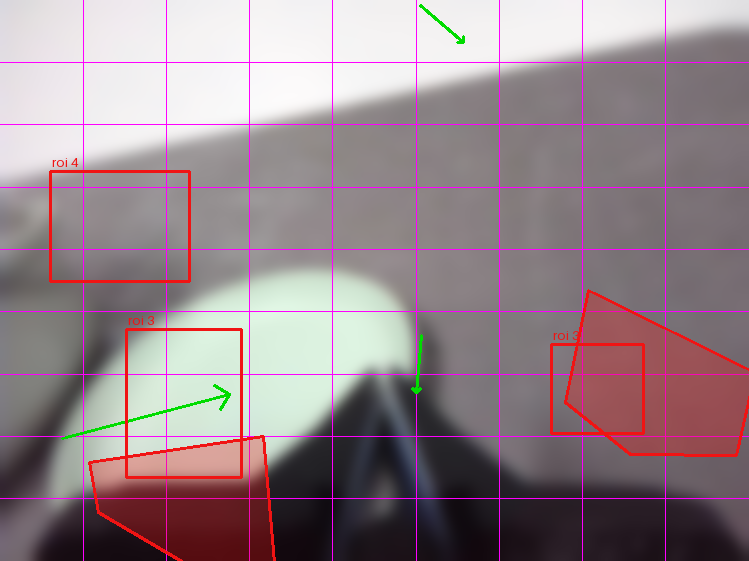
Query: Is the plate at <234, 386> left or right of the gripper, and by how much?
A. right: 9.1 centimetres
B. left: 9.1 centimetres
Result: B
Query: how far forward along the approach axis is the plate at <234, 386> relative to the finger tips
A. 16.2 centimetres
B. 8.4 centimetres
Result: A
